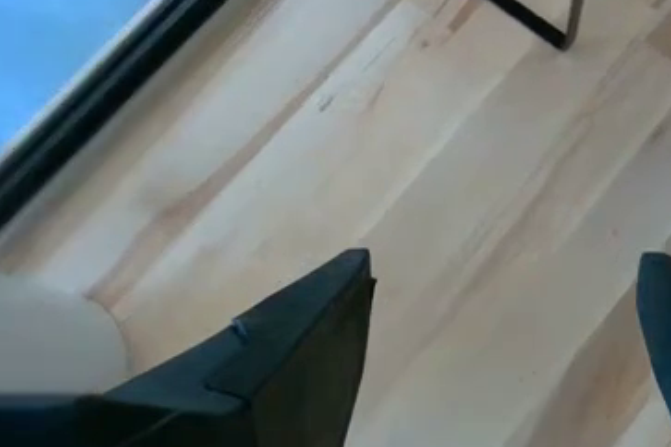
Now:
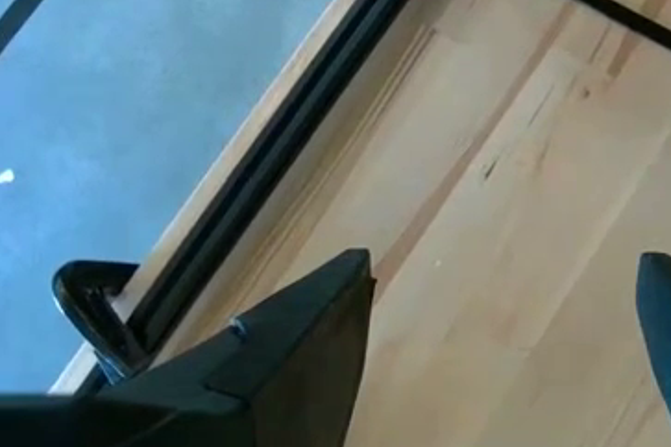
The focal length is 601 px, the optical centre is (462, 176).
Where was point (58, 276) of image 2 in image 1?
out of view
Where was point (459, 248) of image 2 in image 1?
[285, 170]
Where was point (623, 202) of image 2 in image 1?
[441, 144]
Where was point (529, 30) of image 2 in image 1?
out of view
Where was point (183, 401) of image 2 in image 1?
on the gripper
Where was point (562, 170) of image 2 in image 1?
[392, 110]
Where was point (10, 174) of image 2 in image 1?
out of view
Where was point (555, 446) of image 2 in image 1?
hidden
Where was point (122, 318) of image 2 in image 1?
out of view
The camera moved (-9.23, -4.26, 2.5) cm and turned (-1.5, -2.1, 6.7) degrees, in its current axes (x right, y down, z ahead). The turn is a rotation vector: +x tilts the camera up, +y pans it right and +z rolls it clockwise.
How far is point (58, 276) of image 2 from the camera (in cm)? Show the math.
Same point in image 1: out of view, so can't triangulate
Depth ~ 34.9 cm
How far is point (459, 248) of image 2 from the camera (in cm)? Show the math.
Same point in image 1: (285, 170)
Lens distortion: small
Without the rotation = (285, 170) rotated by (1.5, 2.1, -6.7) degrees = (308, 174)
Parallax in x = 308 - 459 = -151 px
Pixels from centre = 308 - 462 = -154 px
Depth = (focal length * move right - pixels from centre * move ahead) / parallax = (601 * (-9.23) - (-154) * 2.5) / (-151) = (-5547.23 - (-385)) / (-151) = -5162.23 / (-151) = 34.2 cm
